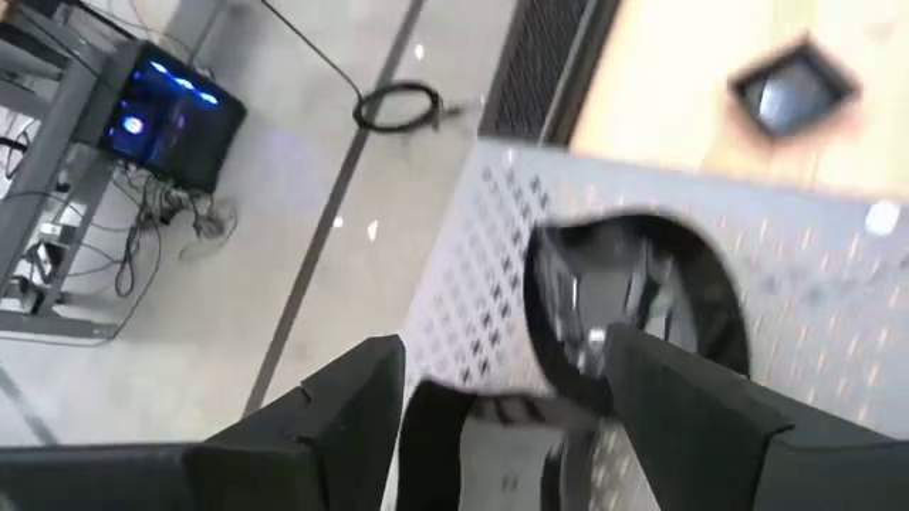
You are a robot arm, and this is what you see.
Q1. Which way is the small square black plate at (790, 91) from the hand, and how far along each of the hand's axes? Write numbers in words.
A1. Right: twenty-four centimetres / up: six centimetres / forward: twenty-seven centimetres

